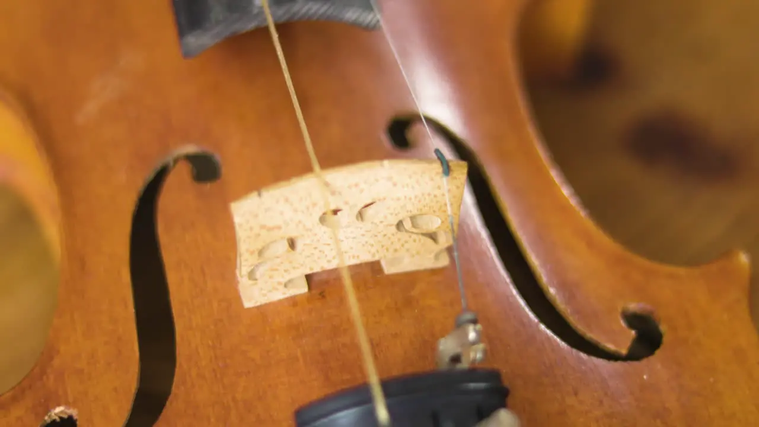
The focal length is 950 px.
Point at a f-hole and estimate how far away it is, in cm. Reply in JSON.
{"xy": [156, 292], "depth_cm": 17.8}
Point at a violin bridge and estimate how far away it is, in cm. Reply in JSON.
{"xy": [358, 219], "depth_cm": 16.6}
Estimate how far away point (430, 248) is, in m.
0.176
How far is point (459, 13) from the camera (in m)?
0.209
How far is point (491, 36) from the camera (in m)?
0.206
